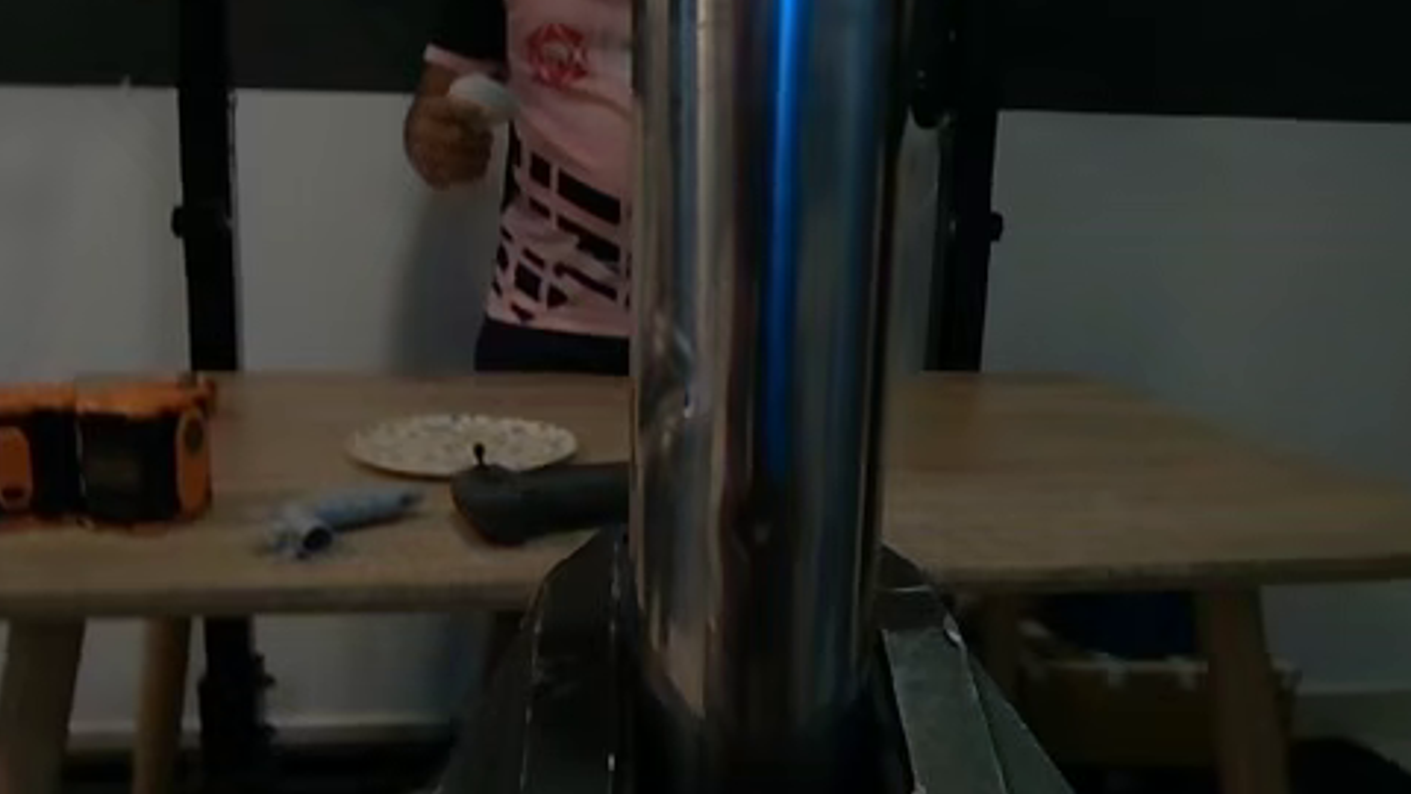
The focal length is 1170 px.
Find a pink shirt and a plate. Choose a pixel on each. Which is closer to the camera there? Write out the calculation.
Pink shirt: at (536, 13), depth ~ 111.2 cm
Plate: at (433, 445), depth ~ 85.3 cm
Compare the depths: 85.3 < 111.2
Closer to the camera: plate
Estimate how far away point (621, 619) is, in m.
0.080
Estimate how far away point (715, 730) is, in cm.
7.2
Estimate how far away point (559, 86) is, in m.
1.119
